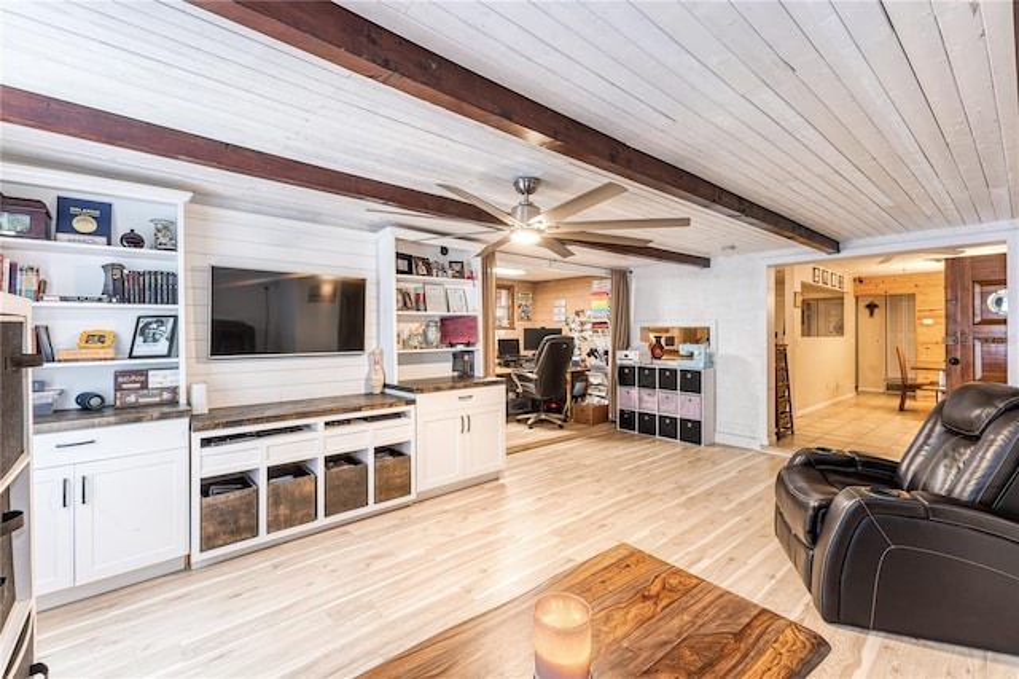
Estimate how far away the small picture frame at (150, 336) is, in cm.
289.3
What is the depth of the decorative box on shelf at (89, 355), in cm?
261.9
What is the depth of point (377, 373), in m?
3.924
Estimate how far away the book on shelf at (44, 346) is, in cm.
253.9
